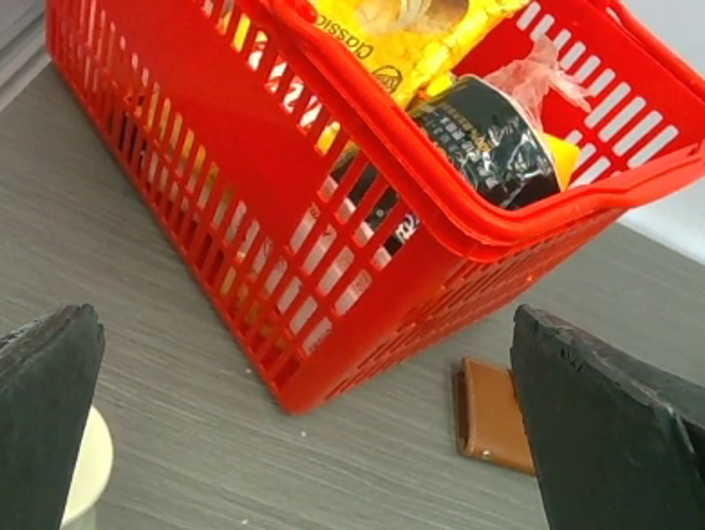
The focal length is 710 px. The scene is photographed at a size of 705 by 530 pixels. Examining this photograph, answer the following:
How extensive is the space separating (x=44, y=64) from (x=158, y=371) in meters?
0.294

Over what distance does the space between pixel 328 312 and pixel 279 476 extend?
121mm

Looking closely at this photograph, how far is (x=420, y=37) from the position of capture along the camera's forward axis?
454 mm

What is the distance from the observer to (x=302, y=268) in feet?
1.274

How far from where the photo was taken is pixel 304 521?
0.425m

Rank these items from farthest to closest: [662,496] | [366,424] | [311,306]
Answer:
[366,424], [311,306], [662,496]

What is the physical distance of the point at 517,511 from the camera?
19.63 inches

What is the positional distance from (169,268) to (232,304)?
63 mm

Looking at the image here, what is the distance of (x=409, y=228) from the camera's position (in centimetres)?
34.8

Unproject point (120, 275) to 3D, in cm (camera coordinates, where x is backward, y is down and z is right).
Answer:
(-47.2, 0.7, -15.7)

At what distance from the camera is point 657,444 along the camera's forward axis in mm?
90

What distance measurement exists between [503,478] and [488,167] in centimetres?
25.7

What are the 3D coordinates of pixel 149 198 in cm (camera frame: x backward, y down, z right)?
(-50.1, -4.8, -14.6)

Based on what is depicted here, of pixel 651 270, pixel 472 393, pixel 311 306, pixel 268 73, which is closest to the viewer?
pixel 268 73

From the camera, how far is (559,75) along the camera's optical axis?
0.362 m

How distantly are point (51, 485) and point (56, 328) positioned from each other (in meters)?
0.027

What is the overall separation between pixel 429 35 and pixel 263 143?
14.7 centimetres

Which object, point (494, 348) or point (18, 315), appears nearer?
point (18, 315)

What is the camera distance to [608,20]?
1.675 ft

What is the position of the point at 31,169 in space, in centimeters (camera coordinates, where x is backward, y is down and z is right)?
(-49.4, -6.8, -23.0)

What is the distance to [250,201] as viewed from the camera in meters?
0.405

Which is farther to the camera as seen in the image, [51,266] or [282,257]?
[51,266]

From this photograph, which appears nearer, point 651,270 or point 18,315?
point 18,315
